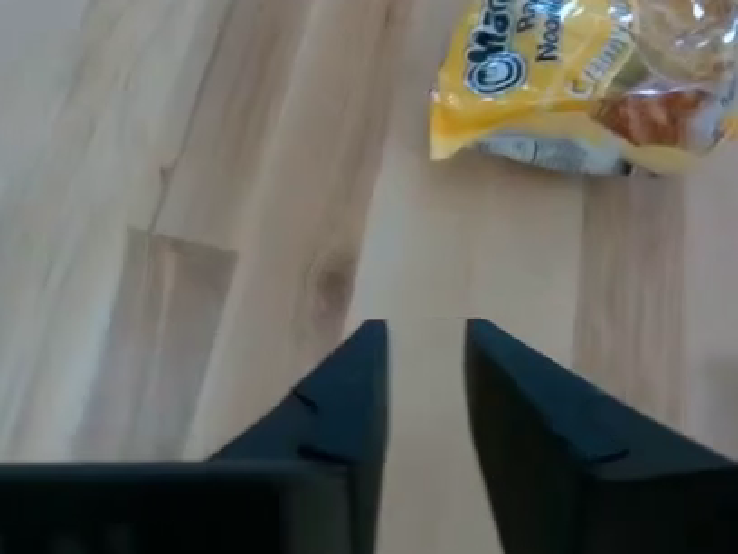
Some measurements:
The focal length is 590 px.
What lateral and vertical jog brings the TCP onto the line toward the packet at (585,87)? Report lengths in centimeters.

6.6 cm right and 3.7 cm up

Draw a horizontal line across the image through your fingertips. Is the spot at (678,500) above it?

no

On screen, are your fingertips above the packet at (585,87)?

no

